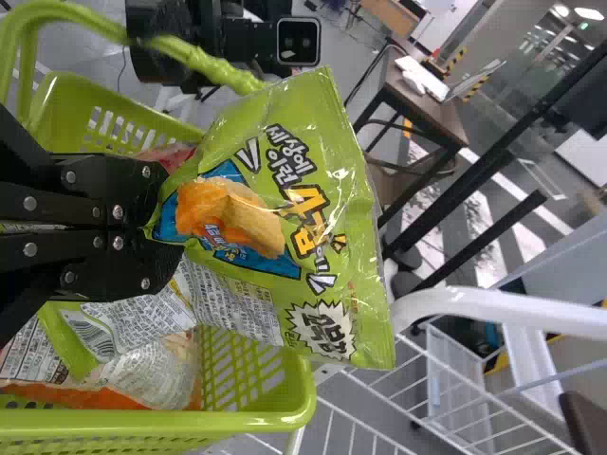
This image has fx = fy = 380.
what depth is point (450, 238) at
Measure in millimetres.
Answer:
About 3041 mm
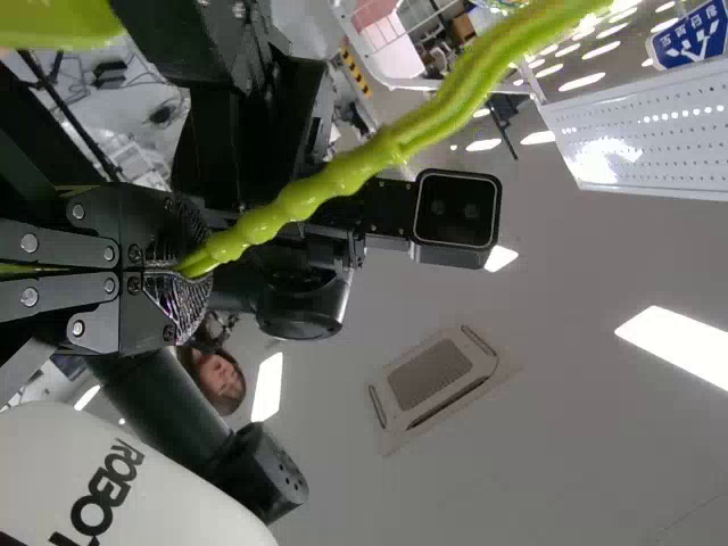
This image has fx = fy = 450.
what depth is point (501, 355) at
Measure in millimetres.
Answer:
About 2621 mm
